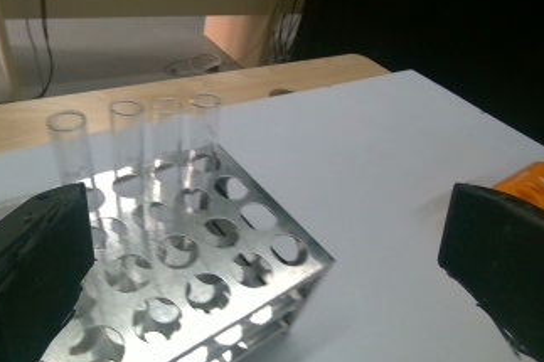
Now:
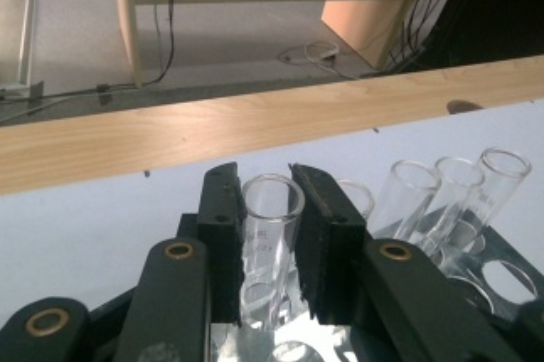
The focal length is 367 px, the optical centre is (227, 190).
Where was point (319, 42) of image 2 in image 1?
[202, 55]
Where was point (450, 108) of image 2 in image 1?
[271, 94]
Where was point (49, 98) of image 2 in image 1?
out of view
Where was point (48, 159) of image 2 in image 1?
out of view
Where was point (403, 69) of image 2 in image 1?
hidden
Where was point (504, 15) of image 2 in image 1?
[345, 28]
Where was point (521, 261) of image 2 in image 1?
[244, 175]
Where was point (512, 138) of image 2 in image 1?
[310, 113]
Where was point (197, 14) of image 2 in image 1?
[80, 30]
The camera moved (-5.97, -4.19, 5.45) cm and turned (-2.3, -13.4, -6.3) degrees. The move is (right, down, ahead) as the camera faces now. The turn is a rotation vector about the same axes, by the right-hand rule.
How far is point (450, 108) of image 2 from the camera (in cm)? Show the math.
Match in image 1: (271, 94)
Lens distortion: small
With the camera's turn undone = (271, 94) rotated by (2.3, 13.4, 6.3) degrees = (375, 82)
Shift in x = 375 − 450 = -75 px
Pixels from centre = 375 − 227 = 148 px
Depth = (focal length × move right − pixels from centre × move ahead) / shift = (367 × (-5.97) − 148 × 5.45) / (-75) = (-2190.99 − 806.6) / (-75) = -2997.59 / (-75) = 40.0 cm
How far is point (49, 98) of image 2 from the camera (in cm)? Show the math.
Match in image 1: out of view, so can't triangulate
Depth by eye ≈ 143.9 cm
